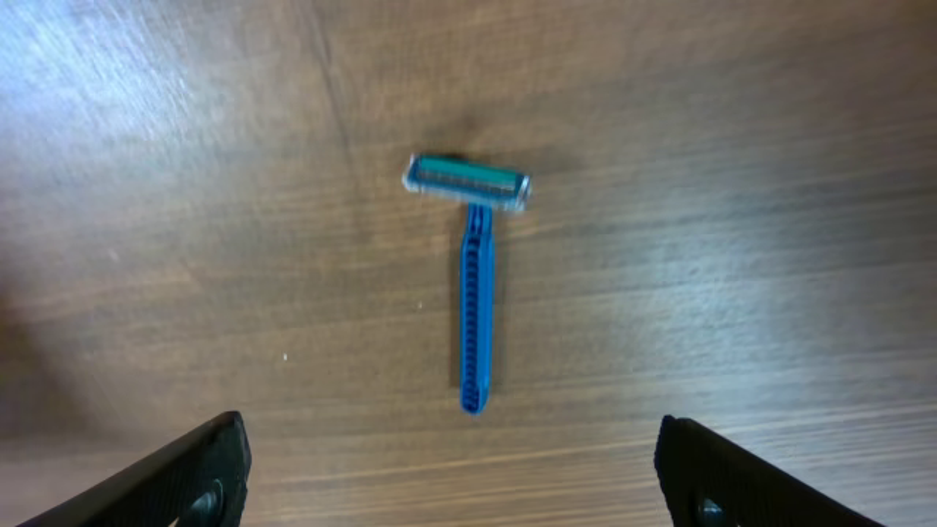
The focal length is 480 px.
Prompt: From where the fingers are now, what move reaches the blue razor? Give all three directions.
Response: 0.009m to the right, 0.028m up, 0.078m forward

